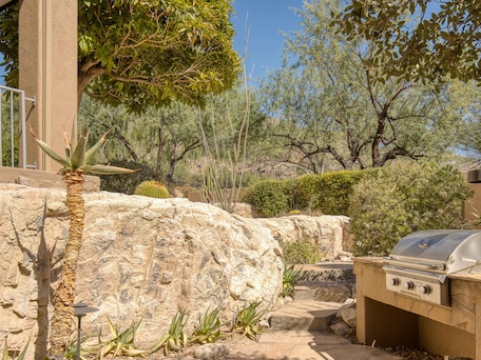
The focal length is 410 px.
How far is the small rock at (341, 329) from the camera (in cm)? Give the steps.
Endpoints: (329, 329), (352, 329)
Physical span: about 28.3 cm
Span in the image = 352 - 329 = 23 px
Depth = focal length * physical span / span in the image = 410 * 28.3 / 23 = 504.5 cm
